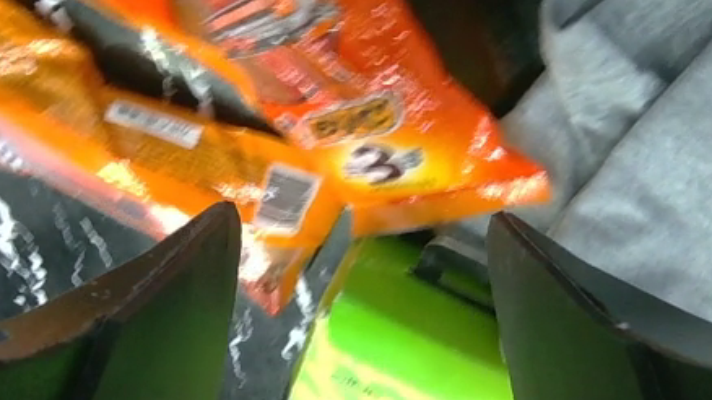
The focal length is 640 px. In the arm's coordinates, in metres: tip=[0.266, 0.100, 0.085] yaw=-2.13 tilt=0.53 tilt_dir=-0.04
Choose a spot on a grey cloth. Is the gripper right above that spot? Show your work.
Grey cloth: at (699, 119)
Where the gripper would land: (396, 156)
Gap right in the picture ≈ 0.080 m
Gap up in the picture ≈ 0.014 m
Picture right, in the arm's axes = (cos(yaw), sin(yaw)) = (cos(-2.13), sin(-2.13)) = (-0.531, -0.848)
Picture up, in the arm's axes = (-sin(yaw), cos(yaw)) = (0.848, -0.531)
Move = gap right × picture right + gap up × picture up = 0.080 × (-0.531, -0.848) + 0.014 × (0.848, -0.531) = (-0.031, -0.075) m
Goal = tip + move = (0.266, 0.100) + (-0.031, -0.075) = (0.235, 0.025) m
Length of the move = √((-0.031)² + (-0.075)²) = 0.081 m
Lined up (within 0.02 m)? 0.081 ≥ 0.02, so no
